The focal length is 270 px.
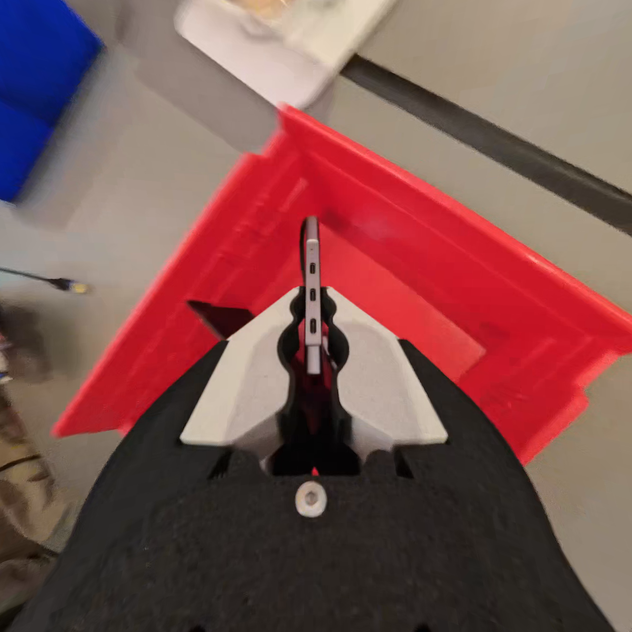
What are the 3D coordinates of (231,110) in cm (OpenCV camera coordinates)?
(-9.4, -22.9, 29.5)

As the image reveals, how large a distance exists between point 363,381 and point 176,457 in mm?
51

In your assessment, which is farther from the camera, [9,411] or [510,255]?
[9,411]

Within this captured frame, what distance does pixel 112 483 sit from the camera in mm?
56

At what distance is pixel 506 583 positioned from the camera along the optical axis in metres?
0.04

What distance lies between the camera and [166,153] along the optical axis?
1.046 ft

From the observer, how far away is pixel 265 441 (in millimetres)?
69

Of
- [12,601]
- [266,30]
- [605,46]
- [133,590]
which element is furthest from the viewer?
[12,601]

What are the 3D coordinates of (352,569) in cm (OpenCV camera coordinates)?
(0.6, 4.0, 4.1)

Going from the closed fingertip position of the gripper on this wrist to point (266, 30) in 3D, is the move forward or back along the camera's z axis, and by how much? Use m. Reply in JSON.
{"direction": "forward", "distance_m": 0.126}

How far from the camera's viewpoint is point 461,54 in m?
0.23

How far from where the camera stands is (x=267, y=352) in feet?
0.29

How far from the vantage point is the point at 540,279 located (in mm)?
120

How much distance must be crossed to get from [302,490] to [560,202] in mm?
266

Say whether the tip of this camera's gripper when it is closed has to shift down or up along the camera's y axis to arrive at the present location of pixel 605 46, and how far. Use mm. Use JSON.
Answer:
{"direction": "up", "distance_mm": 184}

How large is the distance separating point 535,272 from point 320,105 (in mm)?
256

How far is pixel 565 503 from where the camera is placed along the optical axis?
0.19m

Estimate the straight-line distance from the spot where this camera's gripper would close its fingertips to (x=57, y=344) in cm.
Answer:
40.4

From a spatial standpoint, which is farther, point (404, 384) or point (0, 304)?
point (0, 304)

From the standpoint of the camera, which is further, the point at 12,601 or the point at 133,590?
the point at 12,601

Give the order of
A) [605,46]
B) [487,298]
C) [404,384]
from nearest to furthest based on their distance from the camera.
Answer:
[404,384] → [487,298] → [605,46]

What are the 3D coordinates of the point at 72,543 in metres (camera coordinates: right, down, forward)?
(-0.043, 0.041, 0.047)

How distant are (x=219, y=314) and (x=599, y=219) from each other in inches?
11.46

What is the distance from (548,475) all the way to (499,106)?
0.29m

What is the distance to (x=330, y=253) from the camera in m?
0.25

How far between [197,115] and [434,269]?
0.32 m

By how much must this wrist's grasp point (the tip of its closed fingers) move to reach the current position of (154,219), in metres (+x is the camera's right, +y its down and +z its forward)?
(-0.193, -0.100, 0.166)
